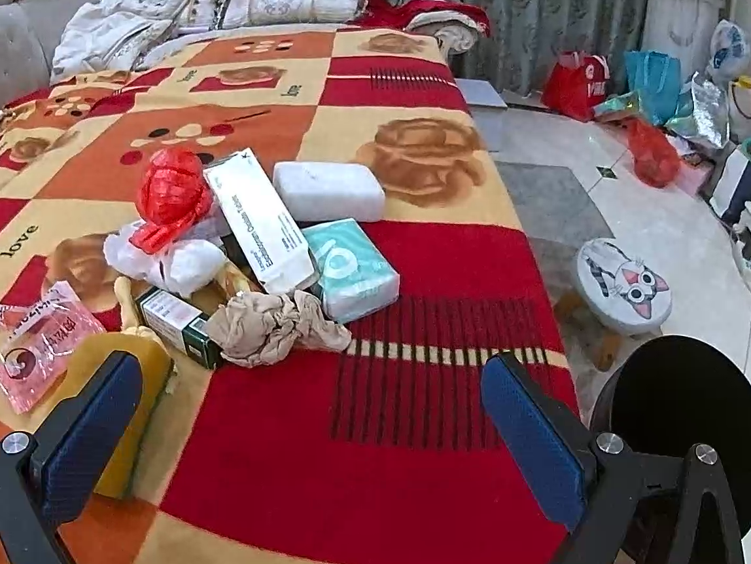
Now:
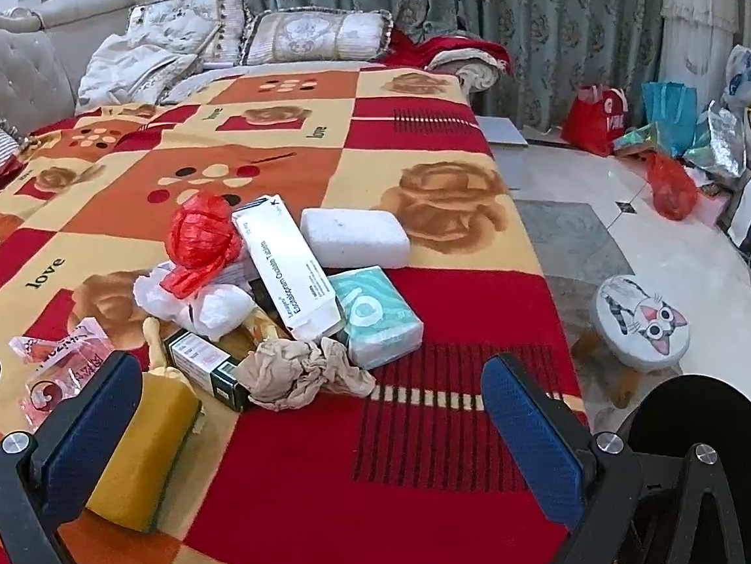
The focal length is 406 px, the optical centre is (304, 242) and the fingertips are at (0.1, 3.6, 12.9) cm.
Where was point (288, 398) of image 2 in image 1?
[261, 354]
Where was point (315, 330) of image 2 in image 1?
[288, 283]
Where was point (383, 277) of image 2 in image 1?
[358, 229]
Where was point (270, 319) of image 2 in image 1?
[242, 274]
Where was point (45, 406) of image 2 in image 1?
[19, 374]
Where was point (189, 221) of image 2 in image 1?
[159, 176]
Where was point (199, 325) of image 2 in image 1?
[170, 281]
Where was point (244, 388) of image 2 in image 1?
[216, 344]
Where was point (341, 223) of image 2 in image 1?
[314, 176]
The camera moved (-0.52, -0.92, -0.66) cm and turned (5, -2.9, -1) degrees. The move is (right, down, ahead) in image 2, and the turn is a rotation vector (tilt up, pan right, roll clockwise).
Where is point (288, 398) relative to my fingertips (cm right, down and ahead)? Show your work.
In image 1: (261, 354)
Lens distortion: small
Without the rotation = (261, 354) rotated by (-5, 2.9, 1) degrees = (278, 392)
Parallax in x = 278 - 288 = -10 px
Pixels from centre = 278 - 304 = -26 px
Depth = (focal length * move right - pixels from centre * move ahead) / parallax = (406 * (-0.52) - (-26) * (-0.66)) / (-10) = (-211.12 - 17.16) / (-10) = -228.28 / (-10) = 22.8 cm
Right of the camera ~ -1.0 cm
Down from the camera ~ 9.3 cm
From the fingertips = (right, down, depth) - fingertips = (-1.0, 9.3, 22.8) - (0.1, 3.6, 12.9) = (-1.1, 5.7, 9.9) cm
Between the fingers? no
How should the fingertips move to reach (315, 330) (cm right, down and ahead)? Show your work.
In image 1: (288, 283)
Lens distortion: too large to triangulate
Depth ~ 27.0 cm
Right of the camera = (x - centre x) * depth / focal length = (315 - 304) * 27.0 / 406 = 0.7 cm
Down from the camera = (y - centre y) * depth / focal length = (330 - 242) * 27.0 / 406 = 5.9 cm
From the fingertips = (right, down, depth) - fingertips = (0.7, 5.9, 27.0) - (0.1, 3.6, 12.9) = (0.6, 2.3, 14.1) cm
Between the fingers? no
